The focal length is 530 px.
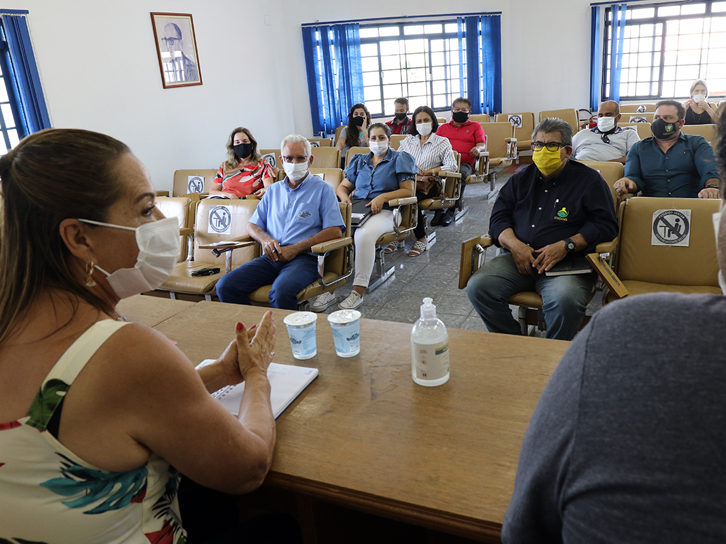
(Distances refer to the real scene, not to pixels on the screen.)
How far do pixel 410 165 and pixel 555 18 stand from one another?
19.3 feet

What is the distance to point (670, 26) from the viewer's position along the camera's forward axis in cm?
818

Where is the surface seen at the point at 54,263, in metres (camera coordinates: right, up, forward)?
(-0.56, 0.02, 0.97)

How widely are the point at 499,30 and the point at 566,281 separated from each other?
294 inches

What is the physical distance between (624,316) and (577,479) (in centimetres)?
18

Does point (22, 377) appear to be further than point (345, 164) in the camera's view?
No

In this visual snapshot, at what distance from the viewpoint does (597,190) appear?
8.50 ft

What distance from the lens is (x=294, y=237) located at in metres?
3.31

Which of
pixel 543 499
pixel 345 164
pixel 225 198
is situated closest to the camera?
pixel 543 499

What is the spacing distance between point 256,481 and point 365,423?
0.26m

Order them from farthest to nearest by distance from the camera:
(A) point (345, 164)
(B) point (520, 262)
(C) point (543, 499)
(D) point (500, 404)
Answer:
1. (A) point (345, 164)
2. (B) point (520, 262)
3. (D) point (500, 404)
4. (C) point (543, 499)

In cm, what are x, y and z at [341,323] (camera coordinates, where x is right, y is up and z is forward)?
(-6, -14, 146)

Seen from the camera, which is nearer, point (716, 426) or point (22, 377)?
point (716, 426)

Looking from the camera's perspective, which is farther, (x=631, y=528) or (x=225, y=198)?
(x=225, y=198)

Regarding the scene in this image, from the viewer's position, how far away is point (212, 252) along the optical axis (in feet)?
10.8

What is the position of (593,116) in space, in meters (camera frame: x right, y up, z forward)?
(2.40, 1.62, 5.44)

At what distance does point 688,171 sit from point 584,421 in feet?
11.9

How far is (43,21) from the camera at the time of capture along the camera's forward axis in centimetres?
483

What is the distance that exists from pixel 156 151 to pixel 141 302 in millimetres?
4332

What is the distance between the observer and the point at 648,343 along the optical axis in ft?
1.78

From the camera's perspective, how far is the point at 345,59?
8.50 m

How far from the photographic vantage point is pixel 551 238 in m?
2.67

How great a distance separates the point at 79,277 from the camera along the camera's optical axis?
101cm
